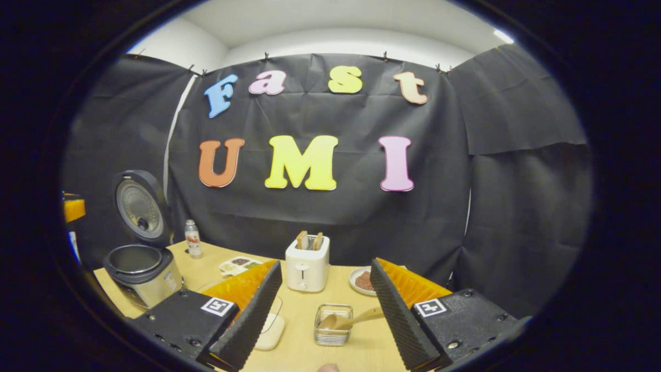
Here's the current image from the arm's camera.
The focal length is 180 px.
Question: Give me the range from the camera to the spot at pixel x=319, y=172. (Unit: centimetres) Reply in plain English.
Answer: In this image, the depth of the spot at pixel x=319, y=172 is roughly 82.9 cm.

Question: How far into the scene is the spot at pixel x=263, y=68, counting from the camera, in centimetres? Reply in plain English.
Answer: The spot at pixel x=263, y=68 sits 85.8 cm from the camera.

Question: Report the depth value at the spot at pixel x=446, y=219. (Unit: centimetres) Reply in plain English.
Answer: The photo places the spot at pixel x=446, y=219 at a depth of 76.4 cm.

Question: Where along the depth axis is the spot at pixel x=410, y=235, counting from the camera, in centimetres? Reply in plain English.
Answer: From where the picture was taken, the spot at pixel x=410, y=235 is about 77.3 cm away.

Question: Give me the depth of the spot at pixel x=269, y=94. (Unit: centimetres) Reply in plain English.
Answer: The camera sees the spot at pixel x=269, y=94 at a depth of 86.1 cm.

